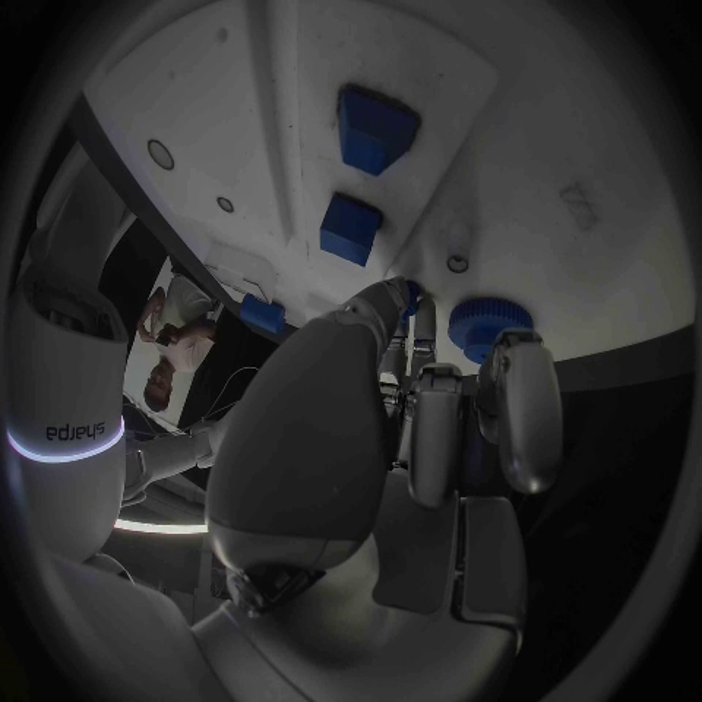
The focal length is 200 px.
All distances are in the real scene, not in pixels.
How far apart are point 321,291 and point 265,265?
0.056 meters

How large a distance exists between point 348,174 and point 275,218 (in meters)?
0.056

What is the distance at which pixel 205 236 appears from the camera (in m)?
0.155

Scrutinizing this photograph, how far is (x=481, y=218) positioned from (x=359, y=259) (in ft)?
0.179

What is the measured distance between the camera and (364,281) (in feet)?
0.432

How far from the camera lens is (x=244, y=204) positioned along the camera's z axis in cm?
9.3

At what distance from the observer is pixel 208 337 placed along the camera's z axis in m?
1.340

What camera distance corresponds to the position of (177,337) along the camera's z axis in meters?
1.182

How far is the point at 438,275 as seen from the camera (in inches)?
4.28

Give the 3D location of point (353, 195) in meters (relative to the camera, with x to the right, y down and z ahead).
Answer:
(0.000, -0.052, 0.073)

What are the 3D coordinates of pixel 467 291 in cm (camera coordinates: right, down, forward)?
(6.9, -3.0, 11.0)

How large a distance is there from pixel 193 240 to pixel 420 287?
0.239m

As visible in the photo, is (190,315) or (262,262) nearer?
(262,262)

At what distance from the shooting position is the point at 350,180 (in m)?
0.067

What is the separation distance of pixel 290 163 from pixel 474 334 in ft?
0.436

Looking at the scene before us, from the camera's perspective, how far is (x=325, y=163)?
6.2 cm

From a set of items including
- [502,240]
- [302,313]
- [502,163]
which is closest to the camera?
[502,163]

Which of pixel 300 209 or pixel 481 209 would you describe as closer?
pixel 481 209

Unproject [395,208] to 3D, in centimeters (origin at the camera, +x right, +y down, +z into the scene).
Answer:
(1.7, -4.6, 7.2)

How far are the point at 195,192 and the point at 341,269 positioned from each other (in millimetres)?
109

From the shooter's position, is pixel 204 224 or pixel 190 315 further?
pixel 190 315

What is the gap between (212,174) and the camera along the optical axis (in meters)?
0.076

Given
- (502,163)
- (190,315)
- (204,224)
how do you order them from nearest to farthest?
(502,163), (204,224), (190,315)
